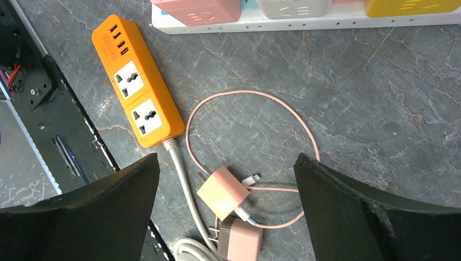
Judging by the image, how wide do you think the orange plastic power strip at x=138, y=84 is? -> 57 millimetres.
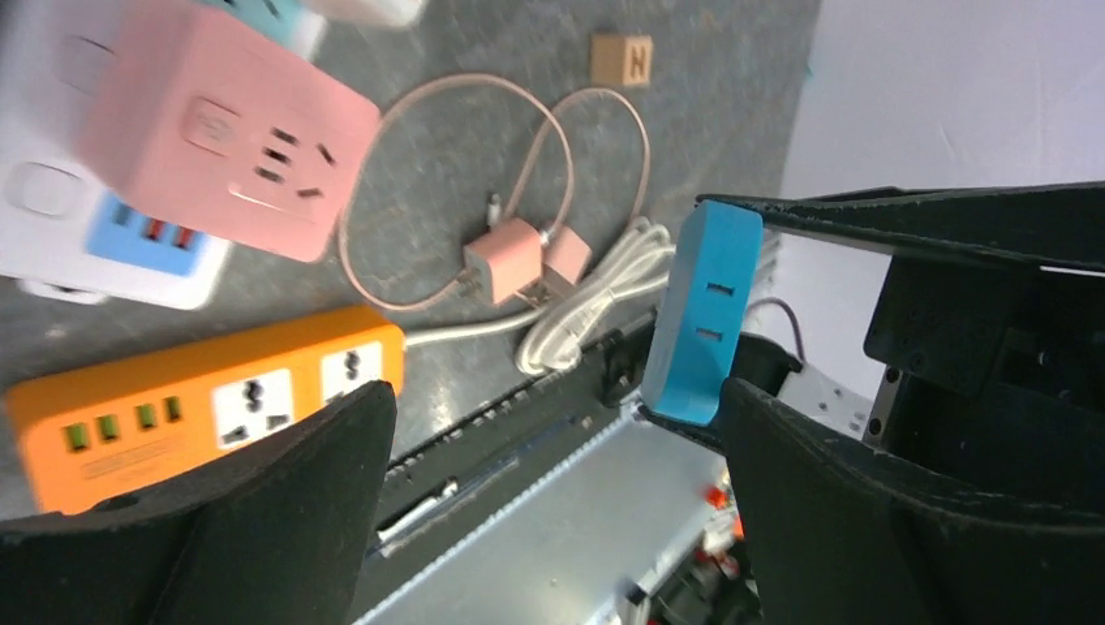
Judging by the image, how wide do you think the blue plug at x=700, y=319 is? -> 23 millimetres.
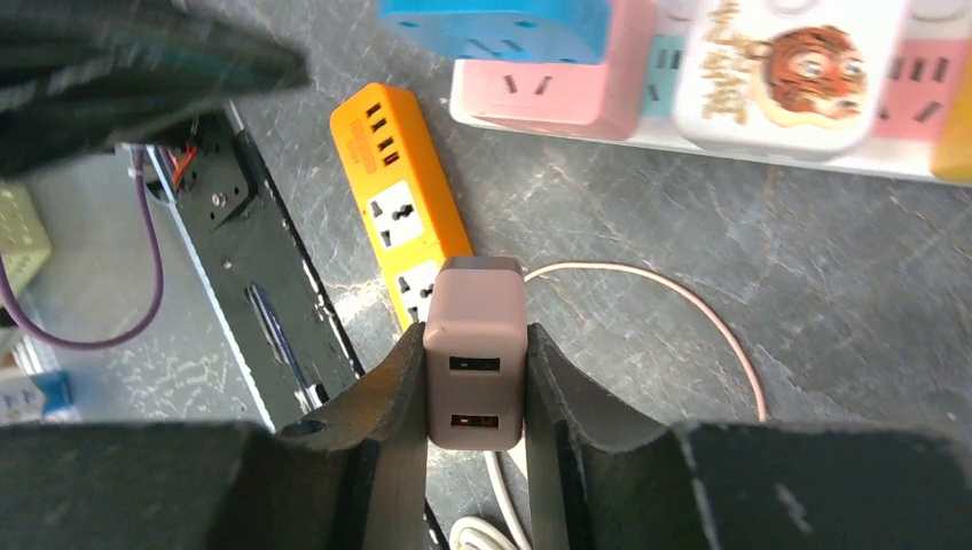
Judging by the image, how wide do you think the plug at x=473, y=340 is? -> 24 millimetres.
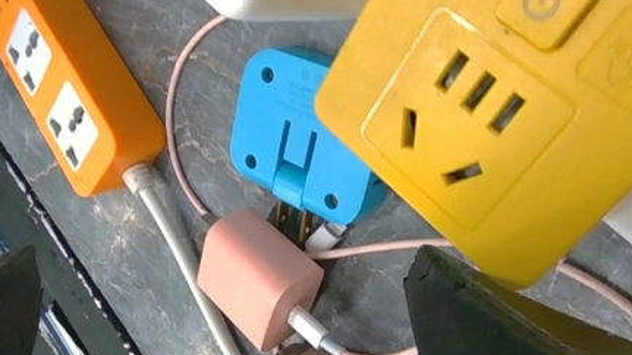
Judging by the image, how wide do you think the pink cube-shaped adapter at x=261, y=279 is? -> 44 millimetres.
